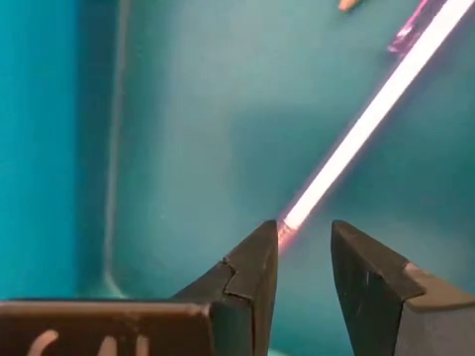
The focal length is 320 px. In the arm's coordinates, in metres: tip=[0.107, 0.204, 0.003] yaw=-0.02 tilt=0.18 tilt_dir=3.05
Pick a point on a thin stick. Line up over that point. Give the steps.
Thin stick: pixel (367, 118)
Going straight down, the gripper lands at: (314, 213)
Error right in the image ~ 0.017 m
Error up in the image ~ 0.037 m
Image right, in the arm's axes = (cos(yaw), sin(yaw)) = (cos(-0.02), sin(-0.02)) = (1.000, -0.020)
Image up, in the arm's axes = (-sin(yaw), cos(yaw)) = (0.020, 1.000)
Move = error right * image right + error up * image up = 0.017 * (1.000, -0.020) + 0.037 * (0.020, 1.000) = (0.018, 0.037) m
Goal = tip + move = (0.107, 0.204) + (0.018, 0.037) = (0.125, 0.241) m
Distance to move = sqrt(0.018**2 + 0.037**2) = 0.041 m
Lined up before moving (within 0.02 m)? 0.041 >= 0.02, so no
